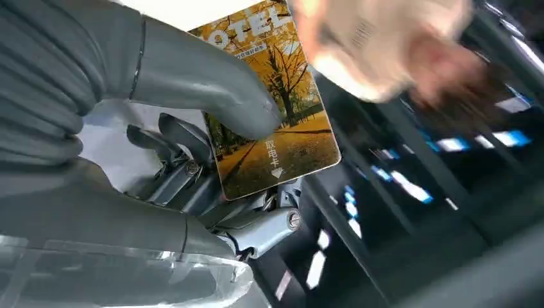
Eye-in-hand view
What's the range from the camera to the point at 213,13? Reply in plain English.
The z-distance from the camera to the point at 213,13 is 545 millimetres.
